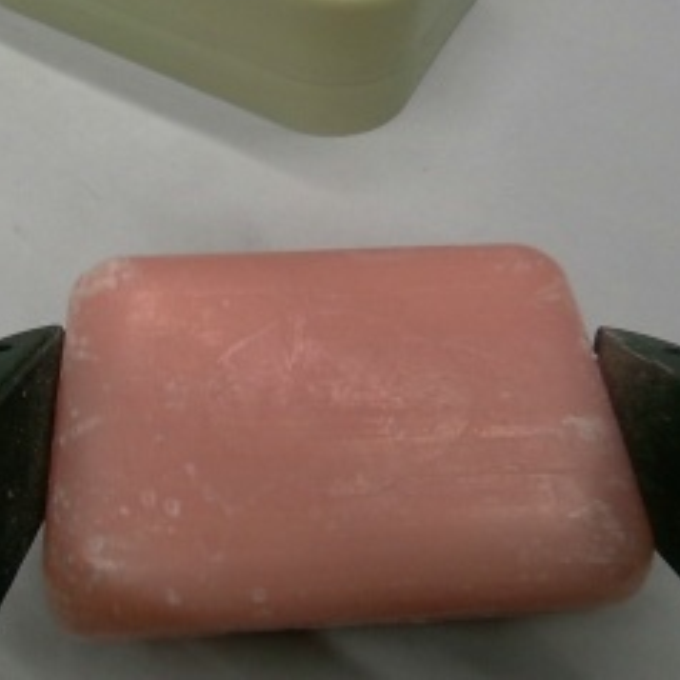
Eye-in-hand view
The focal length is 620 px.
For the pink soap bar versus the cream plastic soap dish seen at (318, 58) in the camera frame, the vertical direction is down.
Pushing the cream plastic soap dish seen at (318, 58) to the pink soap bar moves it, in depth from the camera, closer
